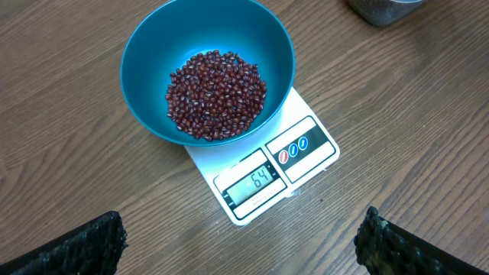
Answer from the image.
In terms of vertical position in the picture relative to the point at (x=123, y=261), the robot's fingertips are further up.
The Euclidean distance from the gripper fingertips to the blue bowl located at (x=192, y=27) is 25.8 cm.
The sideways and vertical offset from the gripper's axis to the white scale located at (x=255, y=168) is 1.2 cm right and 8.7 cm down.
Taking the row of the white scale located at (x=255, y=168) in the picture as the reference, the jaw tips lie below it.
